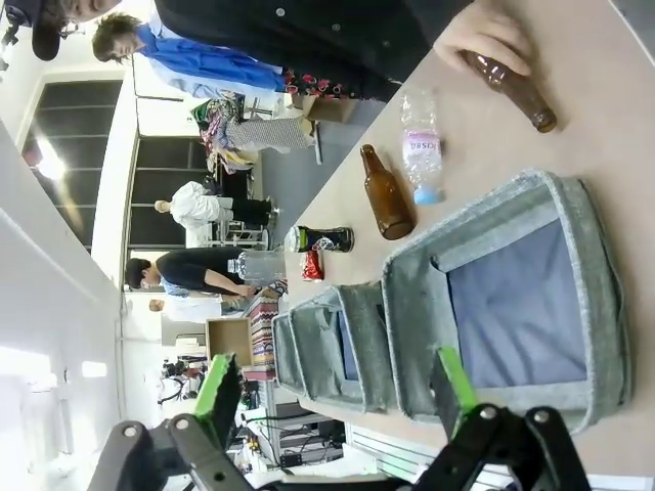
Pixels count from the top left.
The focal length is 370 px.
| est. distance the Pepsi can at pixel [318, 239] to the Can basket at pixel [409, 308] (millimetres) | 317 |
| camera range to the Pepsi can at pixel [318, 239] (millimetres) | 764 |
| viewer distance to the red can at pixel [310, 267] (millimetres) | 937 |
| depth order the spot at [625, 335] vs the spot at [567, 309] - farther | spot at [567, 309] |
